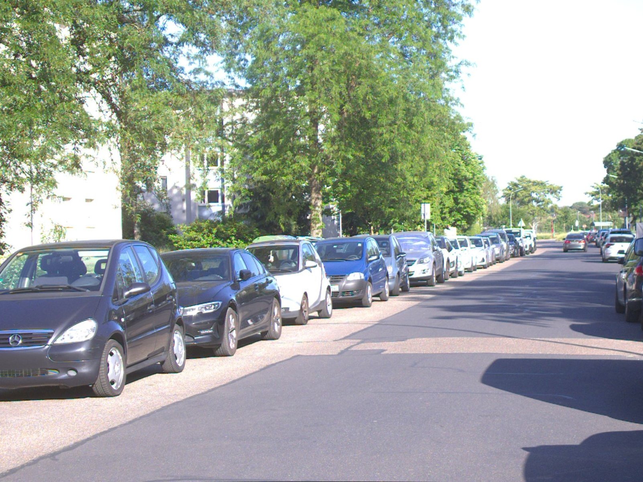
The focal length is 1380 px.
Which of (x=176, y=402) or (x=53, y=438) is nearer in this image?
(x=53, y=438)

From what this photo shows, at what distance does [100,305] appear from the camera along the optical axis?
13540 mm

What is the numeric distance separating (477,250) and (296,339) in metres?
36.3

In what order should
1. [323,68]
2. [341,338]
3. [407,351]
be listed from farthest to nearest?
[323,68]
[341,338]
[407,351]

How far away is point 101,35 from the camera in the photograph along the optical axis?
103ft

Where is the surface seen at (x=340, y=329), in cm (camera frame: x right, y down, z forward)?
(31, 145, 2255)

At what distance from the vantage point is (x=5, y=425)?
38.5 ft

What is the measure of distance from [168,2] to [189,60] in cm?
662

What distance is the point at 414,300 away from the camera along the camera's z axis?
3167 centimetres

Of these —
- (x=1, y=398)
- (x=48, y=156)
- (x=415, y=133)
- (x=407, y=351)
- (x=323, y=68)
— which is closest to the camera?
(x=1, y=398)

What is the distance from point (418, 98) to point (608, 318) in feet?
140

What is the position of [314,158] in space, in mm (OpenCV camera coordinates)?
(-351, -4047, 68246)

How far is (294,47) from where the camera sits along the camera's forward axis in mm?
66554

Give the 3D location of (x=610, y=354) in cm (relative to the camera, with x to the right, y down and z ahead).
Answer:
(361, 141, 1725)

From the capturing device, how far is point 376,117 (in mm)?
74190

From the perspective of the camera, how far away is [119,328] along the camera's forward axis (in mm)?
13430

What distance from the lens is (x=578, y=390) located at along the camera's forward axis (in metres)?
13.3

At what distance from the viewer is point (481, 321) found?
76.5ft

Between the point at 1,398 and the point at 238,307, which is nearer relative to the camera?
the point at 1,398

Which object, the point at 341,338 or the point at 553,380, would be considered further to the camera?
the point at 341,338

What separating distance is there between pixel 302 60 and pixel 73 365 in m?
54.2

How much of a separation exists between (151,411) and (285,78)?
188 ft

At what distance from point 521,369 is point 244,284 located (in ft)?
16.2
